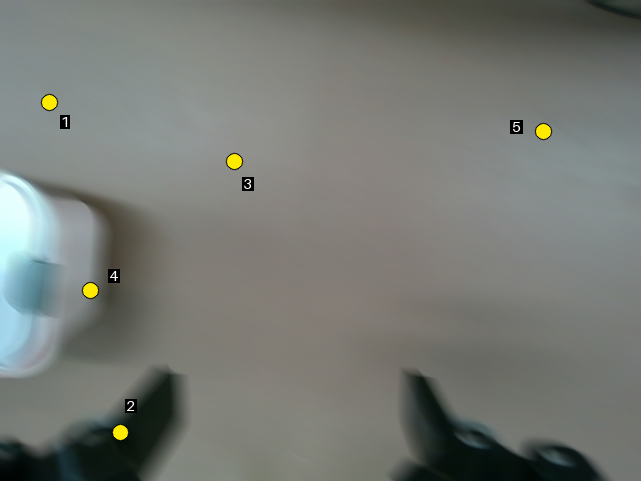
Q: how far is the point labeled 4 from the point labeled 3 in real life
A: 0.287 m.
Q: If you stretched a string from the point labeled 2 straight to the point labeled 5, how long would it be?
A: 0.632 m.
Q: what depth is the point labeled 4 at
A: 0.572 m.
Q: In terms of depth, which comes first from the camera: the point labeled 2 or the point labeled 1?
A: The point labeled 2.
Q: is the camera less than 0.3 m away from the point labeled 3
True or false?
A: False.
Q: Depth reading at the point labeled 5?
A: 0.565 m.
